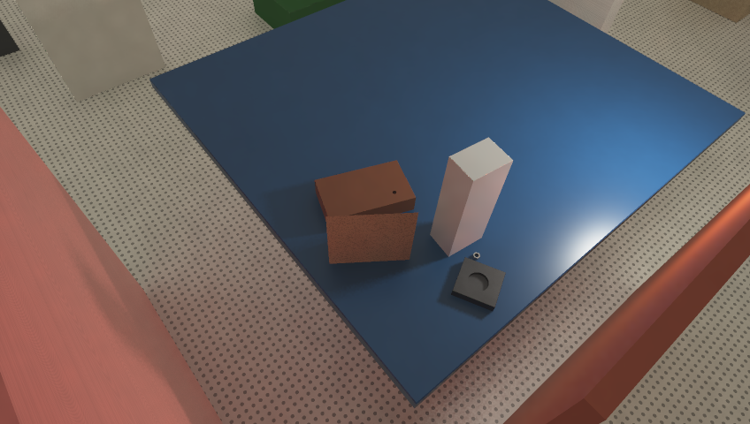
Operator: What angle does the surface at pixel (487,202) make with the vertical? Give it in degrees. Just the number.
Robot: 0
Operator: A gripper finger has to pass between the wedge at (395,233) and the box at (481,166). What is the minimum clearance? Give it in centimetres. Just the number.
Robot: 5
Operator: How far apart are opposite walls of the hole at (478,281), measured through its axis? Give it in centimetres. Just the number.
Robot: 4
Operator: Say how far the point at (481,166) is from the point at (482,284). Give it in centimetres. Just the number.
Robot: 25
